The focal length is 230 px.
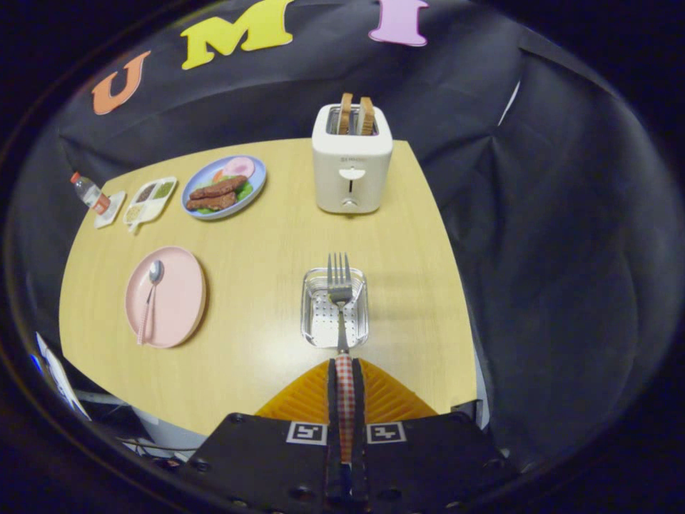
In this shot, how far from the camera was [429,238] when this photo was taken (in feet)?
1.390

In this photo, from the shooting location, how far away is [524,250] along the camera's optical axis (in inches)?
23.10

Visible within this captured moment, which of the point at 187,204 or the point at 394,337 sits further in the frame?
the point at 187,204

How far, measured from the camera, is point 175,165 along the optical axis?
523mm

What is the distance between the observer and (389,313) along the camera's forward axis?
347 mm

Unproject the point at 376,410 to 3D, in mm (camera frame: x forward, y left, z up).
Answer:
(77, -14, -76)

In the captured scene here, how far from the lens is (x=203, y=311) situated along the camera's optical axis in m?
0.329

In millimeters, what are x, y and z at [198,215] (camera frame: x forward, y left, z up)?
(390, 292, 96)

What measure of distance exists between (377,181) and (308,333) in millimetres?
282

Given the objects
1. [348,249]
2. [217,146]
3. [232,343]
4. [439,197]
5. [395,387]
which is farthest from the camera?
[439,197]

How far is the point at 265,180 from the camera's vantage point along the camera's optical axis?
17.80 inches

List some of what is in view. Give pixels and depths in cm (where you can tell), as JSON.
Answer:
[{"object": "pink plate", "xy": [181, 314], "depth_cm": 31.5}, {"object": "fork", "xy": [339, 286]}, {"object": "spoon", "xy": [156, 271], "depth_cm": 34.1}, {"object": "wire cutlery holder", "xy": [335, 335]}]

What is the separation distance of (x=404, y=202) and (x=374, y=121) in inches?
8.12

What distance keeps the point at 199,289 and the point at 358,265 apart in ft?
0.934

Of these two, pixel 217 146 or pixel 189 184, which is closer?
pixel 189 184

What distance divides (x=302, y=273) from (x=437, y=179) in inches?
30.27

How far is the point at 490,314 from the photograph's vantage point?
0.774m

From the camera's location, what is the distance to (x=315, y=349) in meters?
0.312
